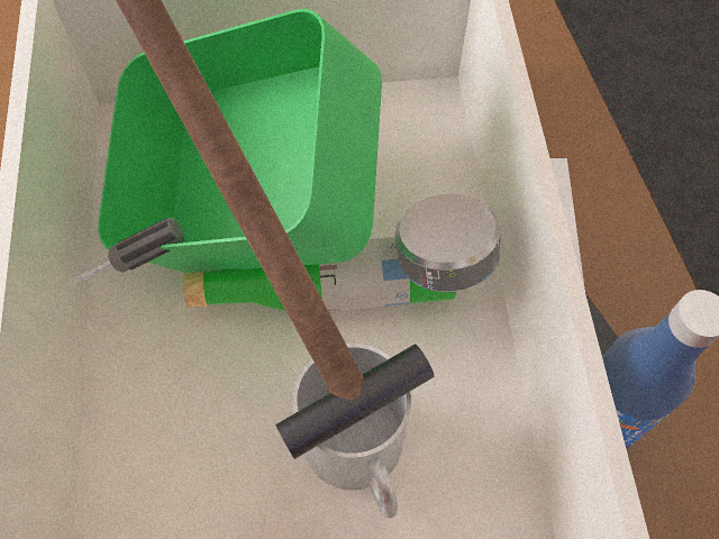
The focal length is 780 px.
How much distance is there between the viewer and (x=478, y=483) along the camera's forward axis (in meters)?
0.63

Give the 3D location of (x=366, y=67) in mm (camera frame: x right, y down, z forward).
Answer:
(6, -160, 621)

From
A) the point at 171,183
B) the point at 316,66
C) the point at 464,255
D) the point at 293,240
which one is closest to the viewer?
the point at 293,240

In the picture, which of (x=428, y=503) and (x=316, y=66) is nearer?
(x=428, y=503)

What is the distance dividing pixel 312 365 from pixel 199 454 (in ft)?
0.48

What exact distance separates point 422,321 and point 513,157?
0.550 ft

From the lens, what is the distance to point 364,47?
776 millimetres

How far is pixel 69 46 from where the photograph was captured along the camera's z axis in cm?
72.3

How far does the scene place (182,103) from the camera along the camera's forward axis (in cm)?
48.9

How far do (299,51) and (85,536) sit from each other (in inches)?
16.71

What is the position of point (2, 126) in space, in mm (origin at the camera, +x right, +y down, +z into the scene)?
(-361, -145, 800)

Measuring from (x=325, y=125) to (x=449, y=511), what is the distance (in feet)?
1.04

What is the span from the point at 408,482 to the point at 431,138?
34.5 centimetres

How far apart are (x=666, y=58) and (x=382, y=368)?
1641mm

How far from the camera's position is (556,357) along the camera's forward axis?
56.3 centimetres

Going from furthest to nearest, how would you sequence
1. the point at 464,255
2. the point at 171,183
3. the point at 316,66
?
1. the point at 171,183
2. the point at 316,66
3. the point at 464,255

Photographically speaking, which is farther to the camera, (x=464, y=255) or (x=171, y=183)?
(x=171, y=183)

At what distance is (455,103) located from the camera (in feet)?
2.66

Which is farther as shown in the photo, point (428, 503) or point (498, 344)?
point (498, 344)

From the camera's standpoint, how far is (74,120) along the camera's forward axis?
71.9cm

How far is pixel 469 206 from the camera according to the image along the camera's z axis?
0.64 meters

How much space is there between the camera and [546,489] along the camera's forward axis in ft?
2.05

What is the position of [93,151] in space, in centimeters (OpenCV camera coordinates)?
(-26.1, -11.6, 77.3)
